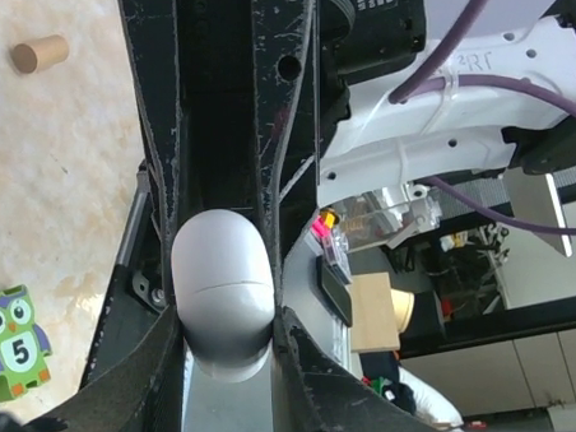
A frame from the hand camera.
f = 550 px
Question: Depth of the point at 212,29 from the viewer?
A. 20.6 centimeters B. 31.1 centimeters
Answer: A.

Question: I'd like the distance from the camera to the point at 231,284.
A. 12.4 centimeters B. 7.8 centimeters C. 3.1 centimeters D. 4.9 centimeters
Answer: A.

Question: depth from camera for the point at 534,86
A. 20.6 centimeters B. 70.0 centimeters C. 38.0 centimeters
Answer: C.

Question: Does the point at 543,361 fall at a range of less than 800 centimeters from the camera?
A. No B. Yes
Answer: B.

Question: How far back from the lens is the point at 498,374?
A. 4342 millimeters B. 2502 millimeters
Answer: A.

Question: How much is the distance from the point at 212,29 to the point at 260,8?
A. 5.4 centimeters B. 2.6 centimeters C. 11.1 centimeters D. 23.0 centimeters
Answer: B.

